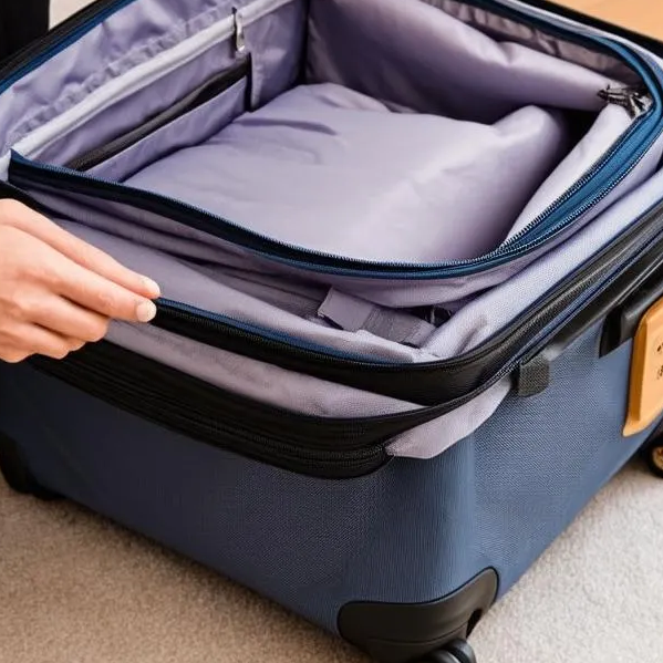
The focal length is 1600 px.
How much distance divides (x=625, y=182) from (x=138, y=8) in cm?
44

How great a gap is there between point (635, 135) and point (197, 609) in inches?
20.0

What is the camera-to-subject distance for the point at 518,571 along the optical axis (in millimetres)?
1231

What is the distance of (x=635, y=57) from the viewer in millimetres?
1288

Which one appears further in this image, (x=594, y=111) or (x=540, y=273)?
(x=594, y=111)

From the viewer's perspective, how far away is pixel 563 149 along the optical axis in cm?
134

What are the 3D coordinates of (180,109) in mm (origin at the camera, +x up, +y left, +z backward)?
(192, 130, -1375)

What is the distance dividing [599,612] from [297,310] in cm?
37

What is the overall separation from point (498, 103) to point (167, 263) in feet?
1.26

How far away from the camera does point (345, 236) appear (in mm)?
1180

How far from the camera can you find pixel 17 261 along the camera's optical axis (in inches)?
38.4

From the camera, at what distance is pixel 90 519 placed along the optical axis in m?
1.39

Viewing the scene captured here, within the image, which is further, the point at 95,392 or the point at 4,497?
the point at 4,497

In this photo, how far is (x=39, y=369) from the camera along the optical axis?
3.99 feet

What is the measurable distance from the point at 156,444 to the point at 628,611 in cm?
40

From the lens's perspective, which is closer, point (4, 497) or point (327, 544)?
point (327, 544)

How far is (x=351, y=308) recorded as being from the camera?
111 centimetres

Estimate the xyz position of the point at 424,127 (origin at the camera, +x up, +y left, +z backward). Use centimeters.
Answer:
(17, -8, -130)

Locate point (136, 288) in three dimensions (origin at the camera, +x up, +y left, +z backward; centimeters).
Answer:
(3, 12, -101)

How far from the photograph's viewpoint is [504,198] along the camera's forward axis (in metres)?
1.27

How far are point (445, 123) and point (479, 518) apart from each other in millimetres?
342
